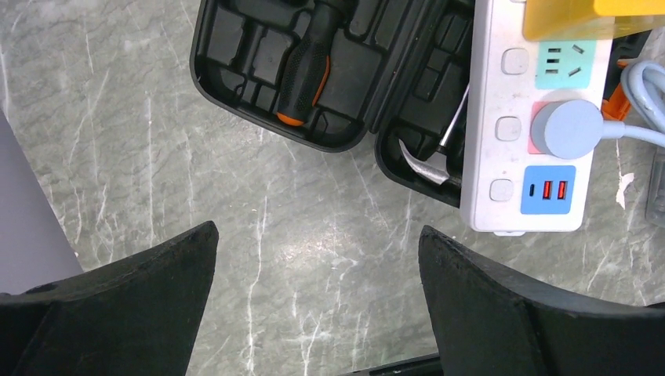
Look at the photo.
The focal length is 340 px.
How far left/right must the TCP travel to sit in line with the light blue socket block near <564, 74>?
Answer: Right by 6.0 inches
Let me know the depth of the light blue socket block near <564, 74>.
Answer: ~8.3 inches
